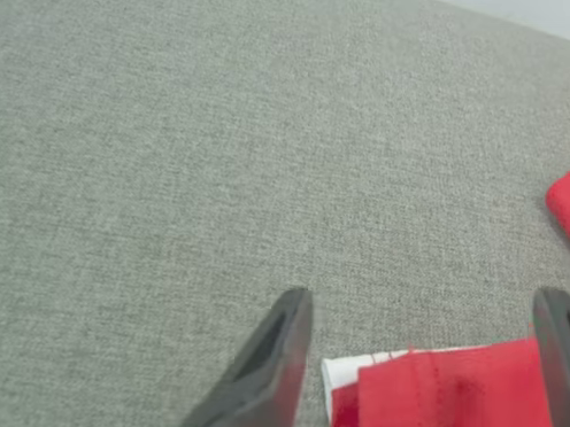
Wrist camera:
larger camera distance the surface at (x=197, y=33) or the surface at (x=149, y=199): the surface at (x=197, y=33)
depth order the surface at (x=193, y=357) vs the surface at (x=453, y=216) - farther: the surface at (x=453, y=216)
3D dist the surface at (x=453, y=216) to the surface at (x=249, y=250): 73 mm
viewer distance to the surface at (x=249, y=250): 172 mm
